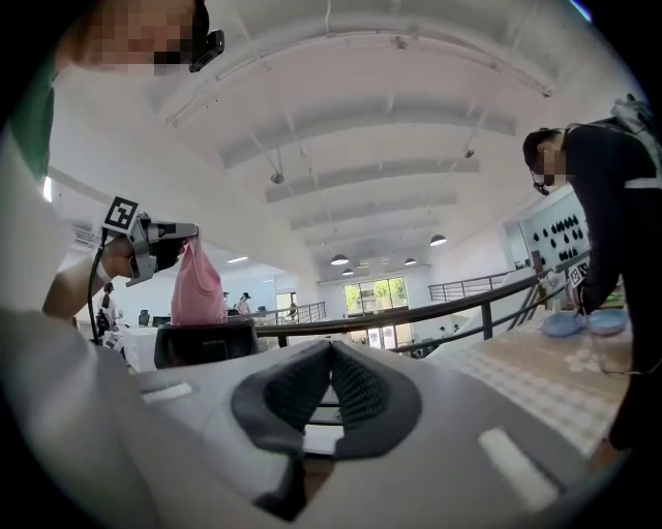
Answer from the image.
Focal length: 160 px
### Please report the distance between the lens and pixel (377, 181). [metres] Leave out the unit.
3.63

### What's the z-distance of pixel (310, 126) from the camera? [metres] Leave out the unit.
2.03

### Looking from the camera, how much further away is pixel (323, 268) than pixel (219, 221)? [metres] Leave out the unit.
5.49

